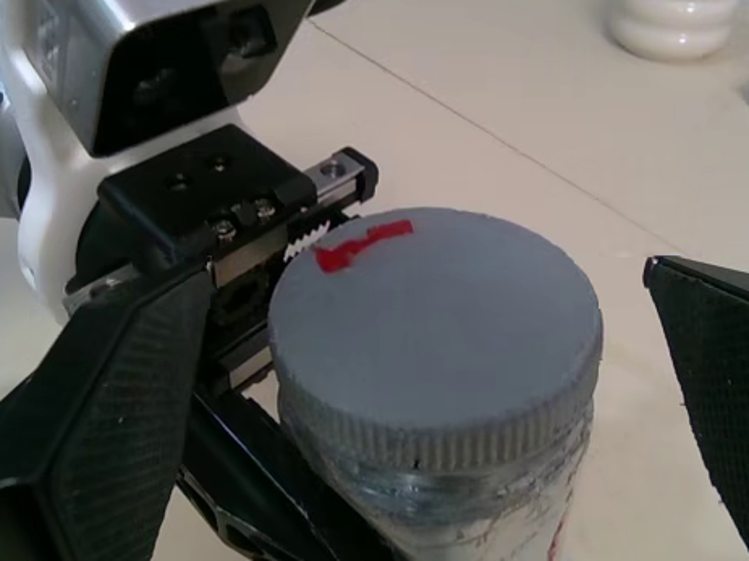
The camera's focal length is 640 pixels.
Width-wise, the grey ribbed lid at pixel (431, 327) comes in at 46 mm.
